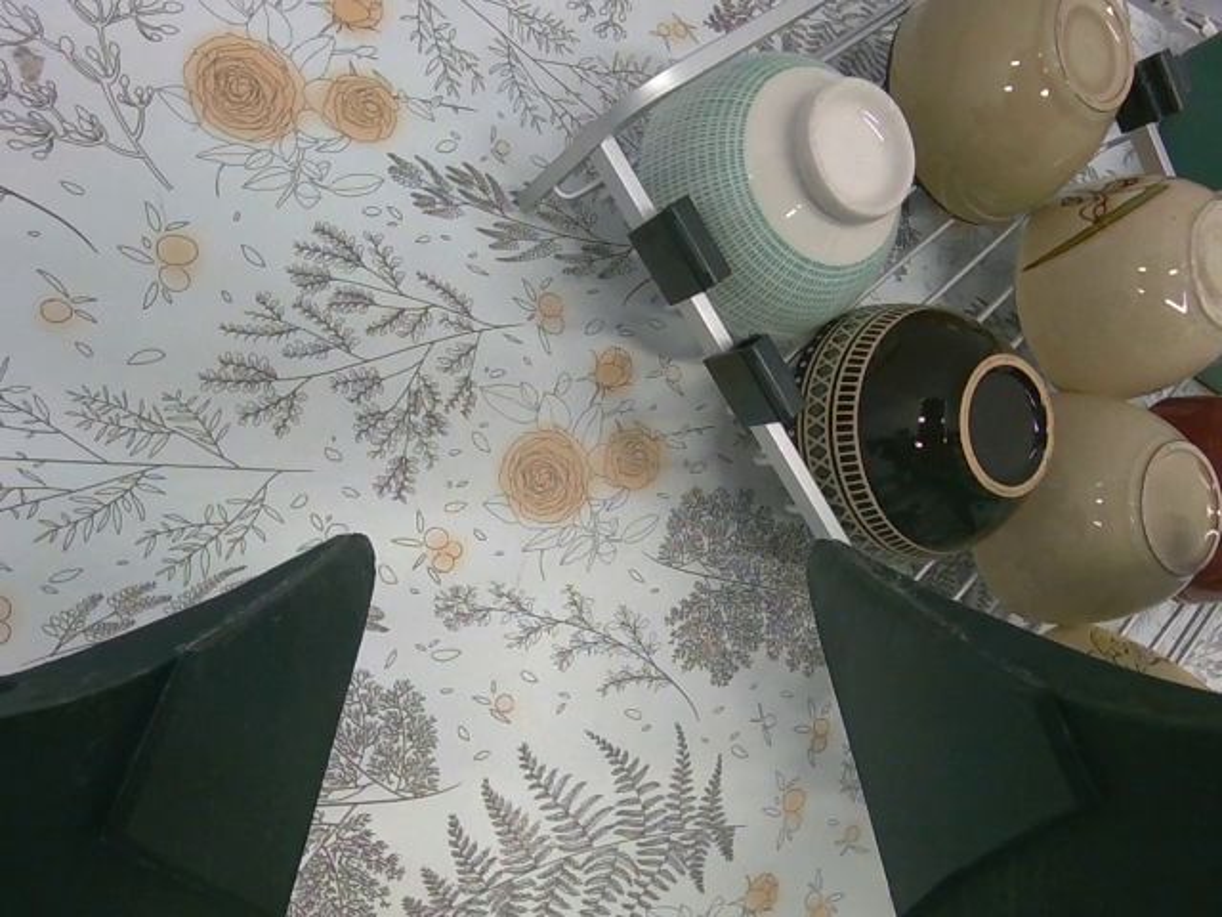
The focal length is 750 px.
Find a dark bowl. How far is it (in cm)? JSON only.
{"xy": [923, 430], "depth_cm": 26.7}
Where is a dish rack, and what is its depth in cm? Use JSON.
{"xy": [1169, 629], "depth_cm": 48.2}
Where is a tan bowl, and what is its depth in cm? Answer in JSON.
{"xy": [1007, 86], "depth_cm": 30.8}
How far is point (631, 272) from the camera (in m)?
0.331
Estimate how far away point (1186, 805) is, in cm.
5.6
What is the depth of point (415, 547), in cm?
28.8
